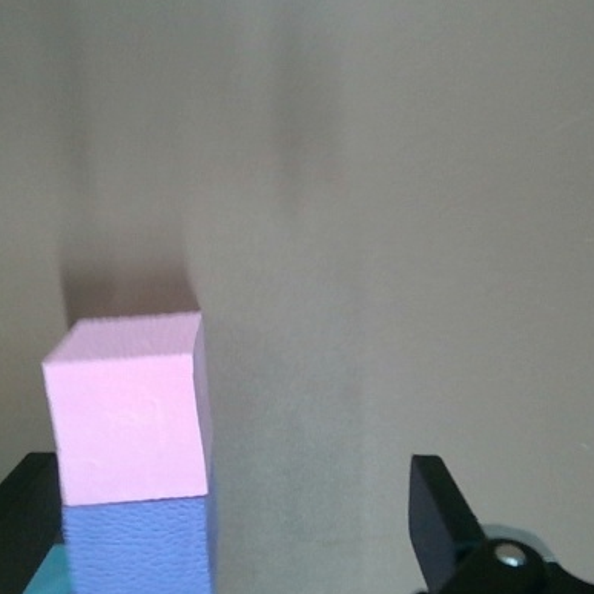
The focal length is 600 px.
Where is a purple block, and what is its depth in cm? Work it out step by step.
Position in the image: (141, 557)
Edges: (70, 566), (213, 558)
Span in the image = √((213 − 70)² + (566 − 558)²) = 143 px
True span ≈ 5.7 cm
Depth = focal length × true span / span in the image = 600 × 5.7 / 143 = 23.9 cm
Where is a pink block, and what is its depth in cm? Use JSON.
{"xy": [125, 379], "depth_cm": 22.5}
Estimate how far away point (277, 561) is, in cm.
32.3
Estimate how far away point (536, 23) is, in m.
0.28
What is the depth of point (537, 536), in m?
0.33
